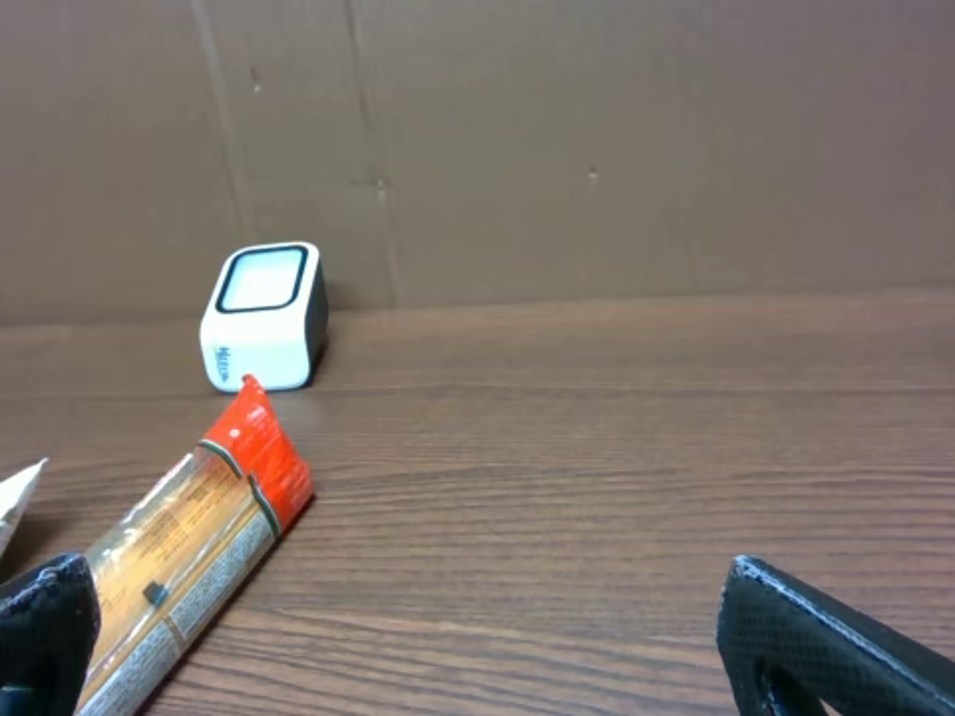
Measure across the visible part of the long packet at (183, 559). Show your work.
Physical size ≈ 6.3 cm
Edges: (128, 513), (227, 596)
Size in pixels = √((227 − 128)² + (596 − 513)²) = 129 px
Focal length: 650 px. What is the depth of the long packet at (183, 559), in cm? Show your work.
Depth = focal length × physical size ÷ size in pixels = 650 × 6.3 ÷ 129 = 31.7 cm
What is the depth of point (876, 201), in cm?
52.8
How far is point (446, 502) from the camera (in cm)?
38.5
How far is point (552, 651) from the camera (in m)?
0.28
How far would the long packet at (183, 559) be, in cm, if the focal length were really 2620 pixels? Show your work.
Depth = focal length × physical size ÷ size in pixels = 2620 × 6.3 ÷ 129 = 128.0 cm
